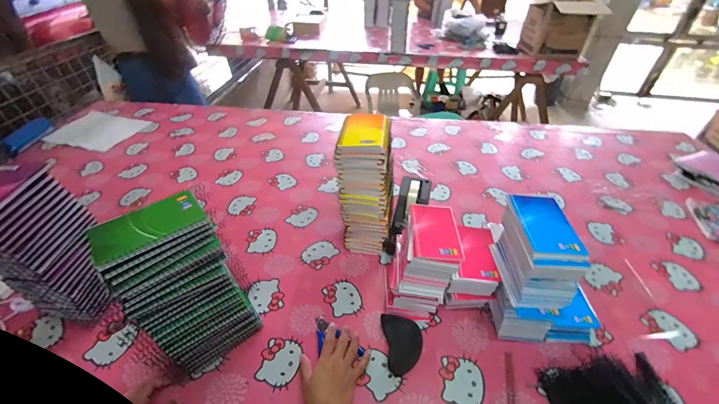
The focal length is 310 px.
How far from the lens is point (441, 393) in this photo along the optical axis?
0.52m

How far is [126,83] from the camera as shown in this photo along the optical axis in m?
1.40

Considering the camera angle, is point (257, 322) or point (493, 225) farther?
point (493, 225)

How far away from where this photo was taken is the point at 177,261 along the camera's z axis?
0.42 meters

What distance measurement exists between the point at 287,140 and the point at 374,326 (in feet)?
2.47

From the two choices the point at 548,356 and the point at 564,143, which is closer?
the point at 548,356

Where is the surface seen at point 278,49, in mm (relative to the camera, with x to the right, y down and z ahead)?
(-541, -1015, 2067)

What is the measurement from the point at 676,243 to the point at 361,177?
80.3 centimetres

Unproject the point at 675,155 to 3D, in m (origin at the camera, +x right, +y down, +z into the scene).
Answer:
(1.066, -0.157, 1.050)

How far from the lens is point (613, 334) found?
59.1cm

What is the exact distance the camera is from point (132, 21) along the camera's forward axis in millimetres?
1278

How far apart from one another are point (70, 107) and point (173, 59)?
0.47 meters

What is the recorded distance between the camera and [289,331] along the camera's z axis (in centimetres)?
59.7

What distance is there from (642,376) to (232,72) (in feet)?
8.92

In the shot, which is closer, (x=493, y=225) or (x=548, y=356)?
(x=548, y=356)

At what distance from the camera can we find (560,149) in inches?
42.44

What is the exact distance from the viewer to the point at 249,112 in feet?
4.18

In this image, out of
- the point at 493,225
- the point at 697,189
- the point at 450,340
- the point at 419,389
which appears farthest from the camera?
the point at 697,189

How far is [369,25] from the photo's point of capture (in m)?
2.49

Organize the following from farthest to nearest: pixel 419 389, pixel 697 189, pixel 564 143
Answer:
pixel 564 143, pixel 697 189, pixel 419 389

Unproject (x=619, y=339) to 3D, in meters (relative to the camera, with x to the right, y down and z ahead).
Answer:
(0.486, 0.258, 0.583)

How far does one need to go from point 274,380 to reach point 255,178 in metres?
0.60

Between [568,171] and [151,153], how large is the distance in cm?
137.1
